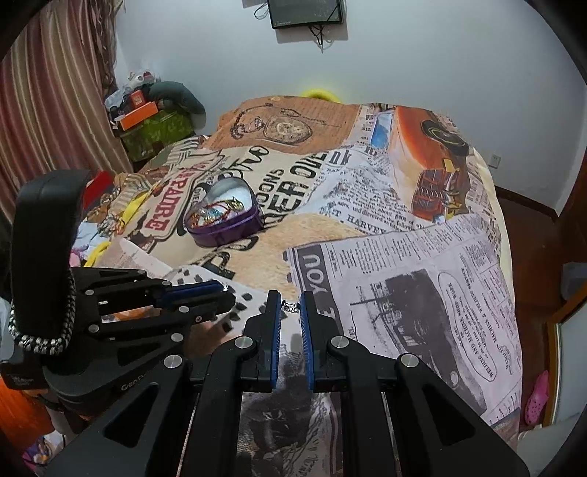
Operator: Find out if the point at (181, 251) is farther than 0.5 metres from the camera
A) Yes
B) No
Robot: B)
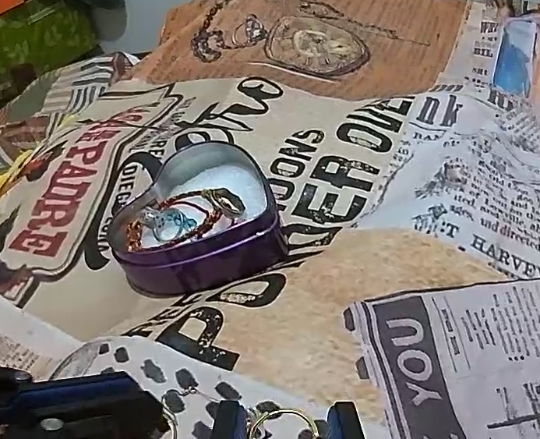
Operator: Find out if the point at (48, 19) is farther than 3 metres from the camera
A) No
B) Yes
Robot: A)
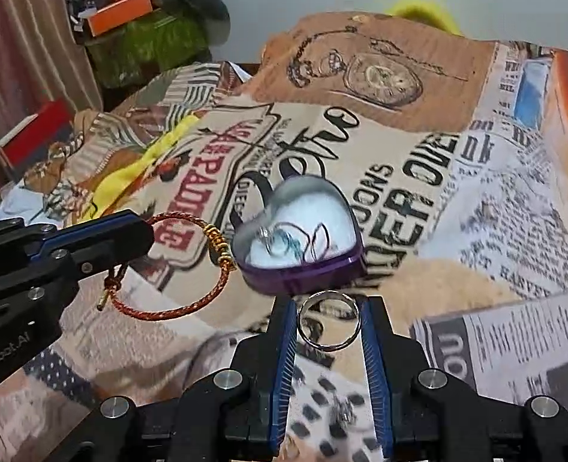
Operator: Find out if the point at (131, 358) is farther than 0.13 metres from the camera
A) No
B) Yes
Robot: B)
